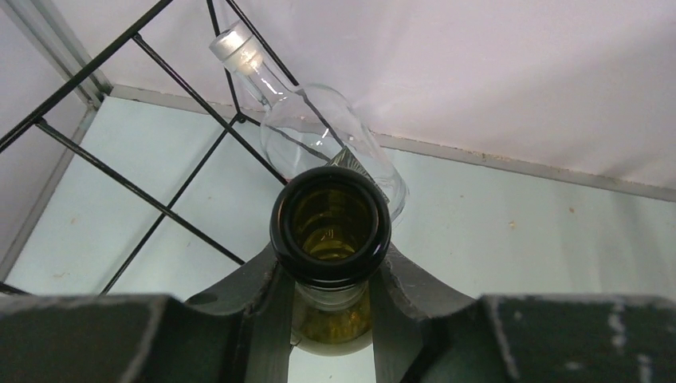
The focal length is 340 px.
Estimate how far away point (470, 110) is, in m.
0.43
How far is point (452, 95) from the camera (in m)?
0.41
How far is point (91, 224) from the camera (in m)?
0.38
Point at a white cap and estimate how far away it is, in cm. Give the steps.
Pixel: (235, 48)
Edge pixels: (223, 64), (254, 37)
Size in the image = √((254 - 223)² + (64 - 37)²) = 41 px
Actual size ≈ 3.1 cm
Depth = focal length × actual size / size in the image = 340 × 3.1 / 41 = 25.7 cm
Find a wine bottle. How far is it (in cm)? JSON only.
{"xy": [329, 223], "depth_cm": 12.3}
